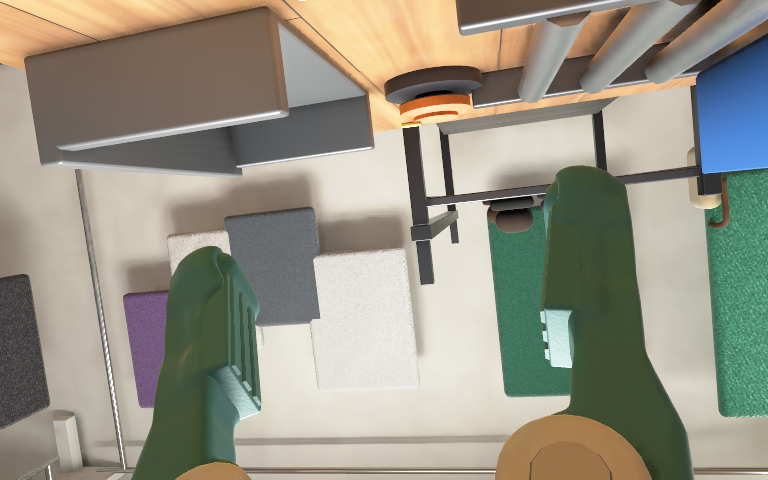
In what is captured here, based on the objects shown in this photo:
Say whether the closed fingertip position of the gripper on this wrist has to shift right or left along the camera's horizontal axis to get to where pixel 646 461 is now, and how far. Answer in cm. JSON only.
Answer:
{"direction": "right", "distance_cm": 3.1}

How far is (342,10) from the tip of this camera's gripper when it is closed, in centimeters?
25.1

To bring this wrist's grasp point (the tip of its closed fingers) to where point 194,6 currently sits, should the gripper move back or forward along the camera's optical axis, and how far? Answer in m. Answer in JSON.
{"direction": "forward", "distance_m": 0.169}

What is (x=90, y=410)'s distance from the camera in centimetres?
263.4

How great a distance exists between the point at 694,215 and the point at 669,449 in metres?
2.242

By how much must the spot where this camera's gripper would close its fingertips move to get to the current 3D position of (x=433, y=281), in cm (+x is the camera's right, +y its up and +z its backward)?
(9.7, -8.2, -87.6)

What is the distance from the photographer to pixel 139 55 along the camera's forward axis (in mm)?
320

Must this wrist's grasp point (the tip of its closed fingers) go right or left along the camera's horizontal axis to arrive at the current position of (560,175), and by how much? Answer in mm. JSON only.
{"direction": "right", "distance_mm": 35}

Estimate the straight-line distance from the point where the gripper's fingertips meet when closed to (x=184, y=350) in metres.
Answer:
0.052

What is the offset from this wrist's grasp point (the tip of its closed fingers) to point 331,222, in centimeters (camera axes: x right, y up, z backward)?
(-23.9, 8.0, -214.6)

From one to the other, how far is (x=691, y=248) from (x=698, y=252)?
0.098 feet

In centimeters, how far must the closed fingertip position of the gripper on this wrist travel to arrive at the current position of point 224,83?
23.3

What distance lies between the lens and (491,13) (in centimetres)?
27.6

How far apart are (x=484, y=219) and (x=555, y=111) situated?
67.1 centimetres

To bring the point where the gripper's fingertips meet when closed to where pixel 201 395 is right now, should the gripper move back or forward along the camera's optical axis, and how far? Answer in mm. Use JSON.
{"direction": "back", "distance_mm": 33}

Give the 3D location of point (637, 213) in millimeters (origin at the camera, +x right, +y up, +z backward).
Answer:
(1014, 106, -2004)

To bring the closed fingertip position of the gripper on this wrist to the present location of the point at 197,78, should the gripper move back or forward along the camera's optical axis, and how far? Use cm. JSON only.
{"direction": "forward", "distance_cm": 19.0}

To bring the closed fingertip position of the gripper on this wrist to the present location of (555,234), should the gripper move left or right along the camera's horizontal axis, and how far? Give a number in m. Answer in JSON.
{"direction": "right", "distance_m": 0.032}

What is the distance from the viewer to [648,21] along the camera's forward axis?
0.298 m

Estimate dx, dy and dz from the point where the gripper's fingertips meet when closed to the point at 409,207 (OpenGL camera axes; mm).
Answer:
(110, 143, -2067)
